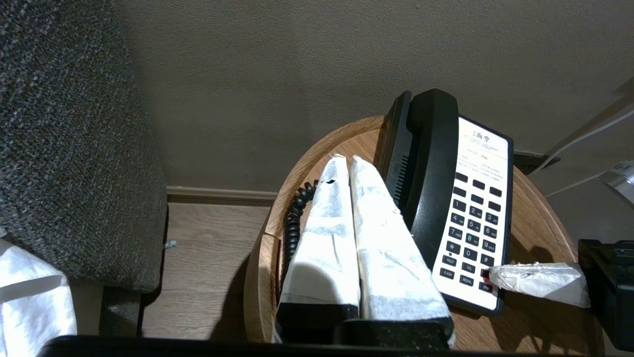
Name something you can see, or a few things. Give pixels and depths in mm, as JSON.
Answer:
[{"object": "handset", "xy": [434, 164], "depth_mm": 297}]

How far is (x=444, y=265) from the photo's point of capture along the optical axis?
0.313 metres

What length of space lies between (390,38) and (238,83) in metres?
0.214

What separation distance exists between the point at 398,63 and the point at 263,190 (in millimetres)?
493

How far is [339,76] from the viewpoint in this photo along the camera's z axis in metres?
0.467

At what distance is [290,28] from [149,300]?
0.718m

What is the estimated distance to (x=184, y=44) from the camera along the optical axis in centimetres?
38.6

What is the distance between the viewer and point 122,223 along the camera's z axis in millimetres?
411

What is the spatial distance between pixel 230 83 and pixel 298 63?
101 millimetres

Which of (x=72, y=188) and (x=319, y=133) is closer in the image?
(x=72, y=188)

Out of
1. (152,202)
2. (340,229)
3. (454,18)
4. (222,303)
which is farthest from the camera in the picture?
(222,303)

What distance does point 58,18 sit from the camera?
0.242 meters

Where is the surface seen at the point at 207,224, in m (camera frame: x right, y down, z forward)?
(-0.298, 0.114, 0.868)

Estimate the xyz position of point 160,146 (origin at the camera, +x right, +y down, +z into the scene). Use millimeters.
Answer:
(-282, -64, 575)

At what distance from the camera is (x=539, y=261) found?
40.8 cm

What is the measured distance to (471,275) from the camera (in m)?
0.316

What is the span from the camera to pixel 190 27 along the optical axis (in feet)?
1.202

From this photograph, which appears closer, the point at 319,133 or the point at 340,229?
the point at 340,229
